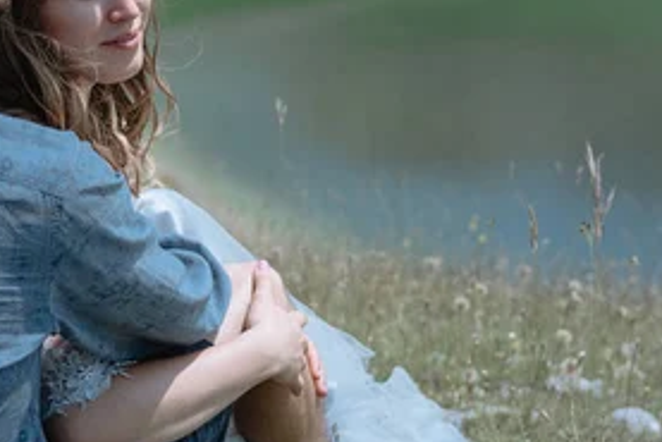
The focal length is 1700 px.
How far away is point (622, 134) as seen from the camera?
45.4 feet

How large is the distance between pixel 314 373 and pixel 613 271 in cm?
550

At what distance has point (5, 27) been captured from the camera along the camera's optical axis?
3.66 metres

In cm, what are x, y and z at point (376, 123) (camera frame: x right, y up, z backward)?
(38, 83, -1437)

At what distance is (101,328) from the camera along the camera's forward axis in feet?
10.0

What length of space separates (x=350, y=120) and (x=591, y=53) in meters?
3.26

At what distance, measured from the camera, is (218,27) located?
18247 mm

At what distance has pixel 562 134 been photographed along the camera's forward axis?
1388 cm

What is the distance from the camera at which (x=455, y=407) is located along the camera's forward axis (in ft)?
17.4

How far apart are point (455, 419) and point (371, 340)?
0.95 meters

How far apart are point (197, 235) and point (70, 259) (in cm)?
111

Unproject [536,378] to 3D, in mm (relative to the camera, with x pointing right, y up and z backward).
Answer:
(659, -506, -5485)

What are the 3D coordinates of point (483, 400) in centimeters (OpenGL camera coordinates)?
(48, -57, -540)

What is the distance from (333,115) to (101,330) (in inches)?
461

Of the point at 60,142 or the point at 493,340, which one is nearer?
the point at 60,142

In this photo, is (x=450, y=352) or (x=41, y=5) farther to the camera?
(x=450, y=352)

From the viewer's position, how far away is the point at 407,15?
61.1ft

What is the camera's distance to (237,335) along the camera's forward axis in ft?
10.8

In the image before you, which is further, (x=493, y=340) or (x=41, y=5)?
(x=493, y=340)

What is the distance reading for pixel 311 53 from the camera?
17.0 metres

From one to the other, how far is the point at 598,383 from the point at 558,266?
4.15 meters

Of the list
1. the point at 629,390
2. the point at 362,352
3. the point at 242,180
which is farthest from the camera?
the point at 242,180

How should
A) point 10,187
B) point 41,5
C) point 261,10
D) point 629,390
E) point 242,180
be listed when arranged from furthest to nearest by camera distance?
point 261,10
point 242,180
point 629,390
point 41,5
point 10,187
